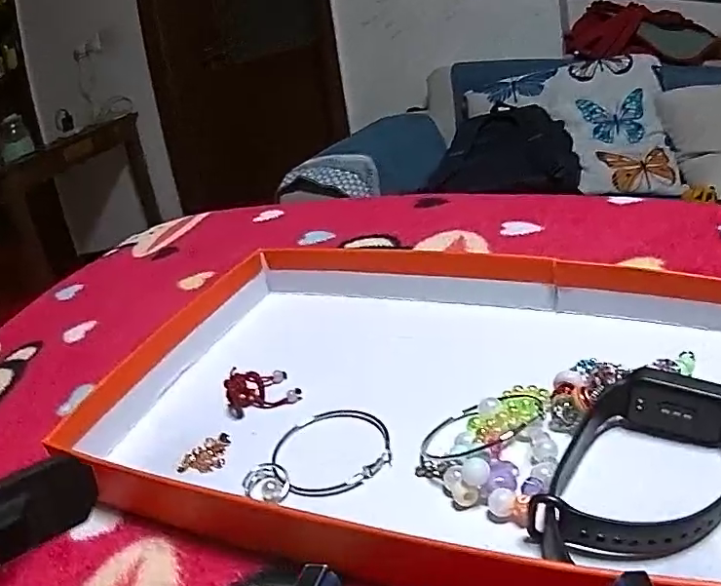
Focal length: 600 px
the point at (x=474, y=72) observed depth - 71.8 inches.
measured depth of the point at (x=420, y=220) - 19.1 inches.
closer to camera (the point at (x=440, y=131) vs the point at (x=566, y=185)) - The point at (x=566, y=185).
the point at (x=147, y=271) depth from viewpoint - 20.7 inches.
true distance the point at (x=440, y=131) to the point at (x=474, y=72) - 8.9 inches.
